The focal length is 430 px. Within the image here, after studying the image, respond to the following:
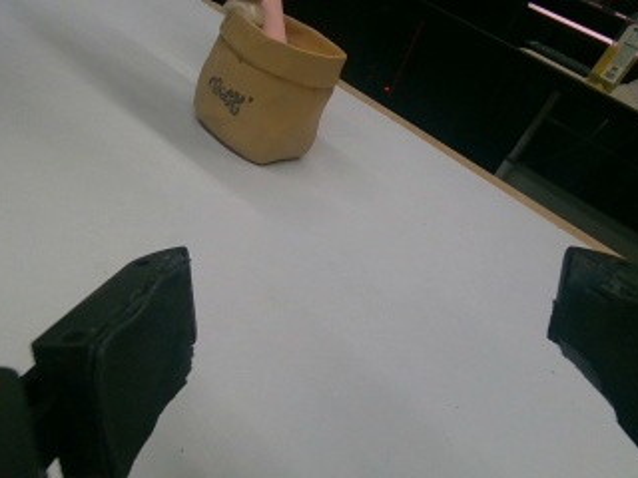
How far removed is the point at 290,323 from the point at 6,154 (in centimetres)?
15.3

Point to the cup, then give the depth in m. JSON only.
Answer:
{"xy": [260, 84], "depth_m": 0.252}

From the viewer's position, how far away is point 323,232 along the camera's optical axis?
0.812ft

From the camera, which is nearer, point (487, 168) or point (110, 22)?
point (110, 22)

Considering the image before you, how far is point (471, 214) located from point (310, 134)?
151mm

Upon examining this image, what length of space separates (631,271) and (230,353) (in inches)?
5.07

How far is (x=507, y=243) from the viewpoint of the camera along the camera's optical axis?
1.071 feet

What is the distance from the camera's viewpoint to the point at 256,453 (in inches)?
5.32

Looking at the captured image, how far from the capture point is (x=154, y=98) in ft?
0.99

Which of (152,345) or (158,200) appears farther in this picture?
(158,200)

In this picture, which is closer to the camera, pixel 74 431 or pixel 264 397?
pixel 74 431

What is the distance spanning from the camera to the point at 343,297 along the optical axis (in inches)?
8.21

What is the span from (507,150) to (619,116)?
652mm

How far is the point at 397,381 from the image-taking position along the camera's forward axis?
0.18m

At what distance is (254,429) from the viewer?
141 mm

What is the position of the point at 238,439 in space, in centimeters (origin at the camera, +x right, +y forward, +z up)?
(-2.5, 13.7, -6.3)

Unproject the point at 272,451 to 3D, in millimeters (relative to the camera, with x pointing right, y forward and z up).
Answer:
(-15, 138, -67)

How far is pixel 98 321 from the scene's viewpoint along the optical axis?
0.214 ft
